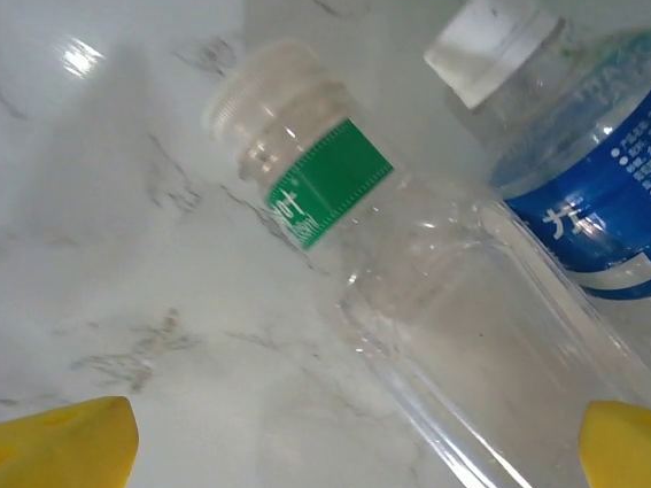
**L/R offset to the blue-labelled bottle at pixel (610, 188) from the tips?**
Right 5.8 cm

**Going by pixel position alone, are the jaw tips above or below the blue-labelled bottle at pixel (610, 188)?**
Below

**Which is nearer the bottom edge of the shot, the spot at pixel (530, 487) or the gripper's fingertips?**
The spot at pixel (530, 487)

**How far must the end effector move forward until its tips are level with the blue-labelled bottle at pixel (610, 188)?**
3.1 cm

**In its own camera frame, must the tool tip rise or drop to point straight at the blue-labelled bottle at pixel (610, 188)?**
Up

